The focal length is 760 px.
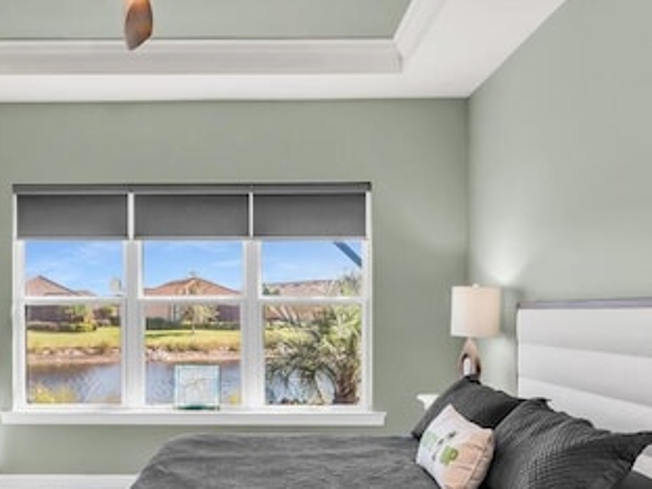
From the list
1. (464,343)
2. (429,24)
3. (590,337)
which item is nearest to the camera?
(590,337)

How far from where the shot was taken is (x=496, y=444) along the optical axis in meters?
2.75

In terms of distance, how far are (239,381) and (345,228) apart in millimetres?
1267

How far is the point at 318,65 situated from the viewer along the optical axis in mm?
4698

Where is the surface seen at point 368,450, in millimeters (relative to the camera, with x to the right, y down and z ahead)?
(193, 943, 3441)

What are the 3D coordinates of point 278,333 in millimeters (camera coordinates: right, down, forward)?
(-330, 616, 5200)

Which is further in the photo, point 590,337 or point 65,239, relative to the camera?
point 65,239

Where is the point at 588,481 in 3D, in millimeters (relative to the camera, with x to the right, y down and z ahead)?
(752, 690, 2239)

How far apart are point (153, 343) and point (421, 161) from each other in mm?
2185

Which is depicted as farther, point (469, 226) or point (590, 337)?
point (469, 226)

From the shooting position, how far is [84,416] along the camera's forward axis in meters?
4.86

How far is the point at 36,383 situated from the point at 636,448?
402 centimetres

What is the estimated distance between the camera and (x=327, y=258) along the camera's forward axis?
5.26 m

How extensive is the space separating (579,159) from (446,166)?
1741 millimetres

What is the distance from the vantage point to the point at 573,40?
3676 millimetres

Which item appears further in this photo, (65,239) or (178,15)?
(65,239)

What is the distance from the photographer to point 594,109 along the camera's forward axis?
136 inches

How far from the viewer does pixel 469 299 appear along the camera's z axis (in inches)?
172

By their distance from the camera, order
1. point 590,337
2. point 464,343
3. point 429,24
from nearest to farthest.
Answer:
point 590,337, point 429,24, point 464,343

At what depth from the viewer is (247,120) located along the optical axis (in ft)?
16.9

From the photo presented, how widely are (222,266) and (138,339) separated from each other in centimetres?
77

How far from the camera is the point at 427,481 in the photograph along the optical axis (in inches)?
112

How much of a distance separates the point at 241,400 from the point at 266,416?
0.82ft
